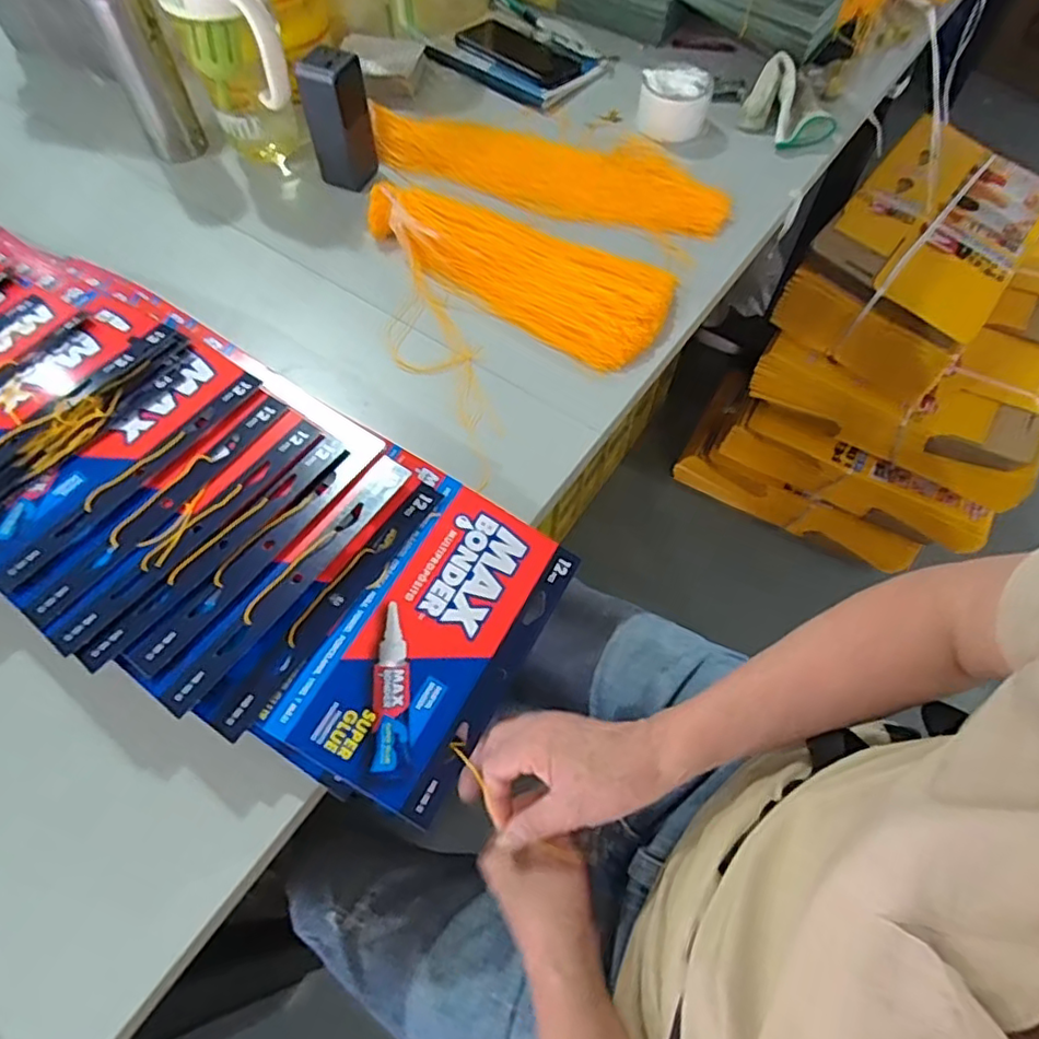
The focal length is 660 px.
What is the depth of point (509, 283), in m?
0.66
